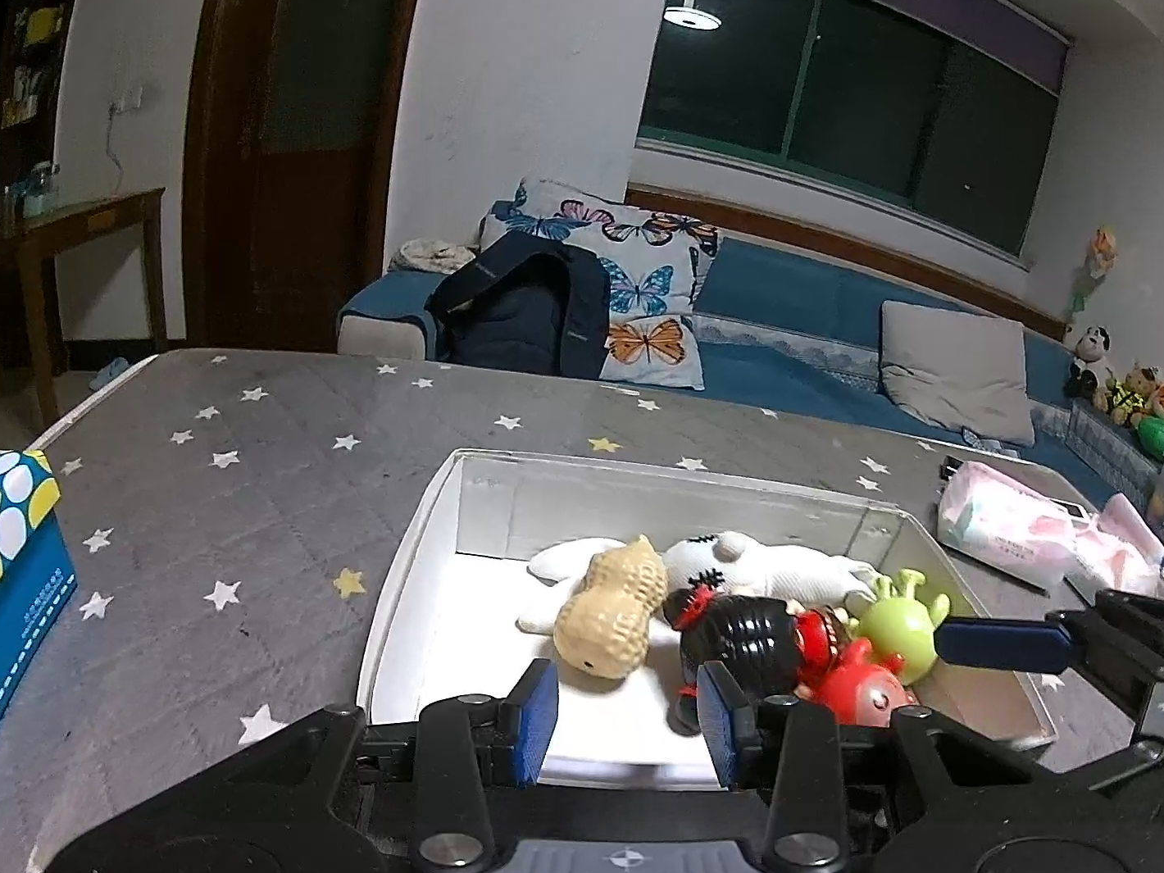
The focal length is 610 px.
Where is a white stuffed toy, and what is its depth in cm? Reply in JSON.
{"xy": [757, 565], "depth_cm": 31.8}
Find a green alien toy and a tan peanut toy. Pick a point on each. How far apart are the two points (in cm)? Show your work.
Green alien toy: pixel (900, 619), depth ≈ 30.0 cm
Tan peanut toy: pixel (612, 610), depth ≈ 27.6 cm
Gap across the image ≈ 15.2 cm
Depth gap = 30.0 − 27.6 = 2.4 cm
Straight-line distance = √(gap across the image² + depth gap²) = √(15.2² + 2.4²) = 15.4 cm
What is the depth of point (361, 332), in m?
1.13
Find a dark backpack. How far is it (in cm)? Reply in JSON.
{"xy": [520, 307], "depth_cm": 125.0}
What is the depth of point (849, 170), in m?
2.30
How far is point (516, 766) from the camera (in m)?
0.10
